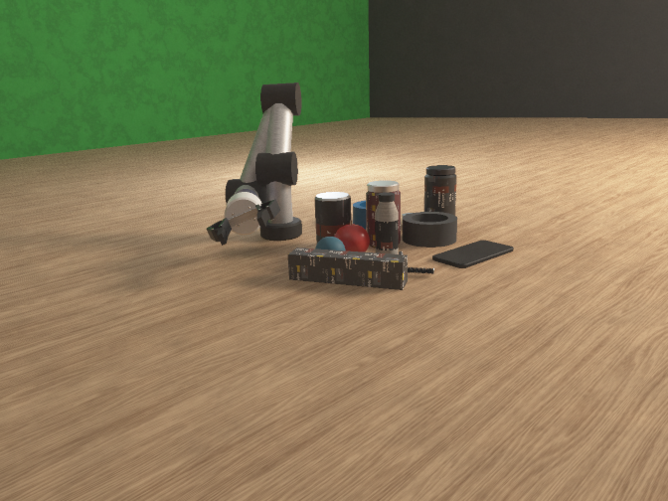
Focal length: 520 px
Q1. Let me know the depth of the phone at pixel [472, 253].
(a) 994 mm
(b) 1445 mm
A1. a

Q2. The can at pixel [331, 213]: less than 2300 mm from camera?
(a) No
(b) Yes
A2. b

Q3. Who's closer to the camera, the box at pixel [349, 267] or the jar at pixel [440, 189]?
(a) the jar
(b) the box
A3. b

Q4. Point [442, 373]: more than 400 mm from the lens or not?
(a) Yes
(b) No
A4. a

Q5. When you look at this picture and think about how far things are from the camera, which would you say is nearer, point [624, 428] or point [226, 193]?
(a) point [226, 193]
(b) point [624, 428]
A5. b

Q6. Is point [329, 230] more remote from the camera than point [269, 464]?
(a) Yes
(b) No
A6. a

Q7. How far is point [550, 495] from where the picture was taken?
(a) 717 mm
(b) 152 mm
(c) 255 mm
(d) 427 mm
A7. d

Q8. What's the camera's distance to point [274, 125]?
(a) 2177 mm
(b) 1146 mm
(c) 4134 mm
A8. b

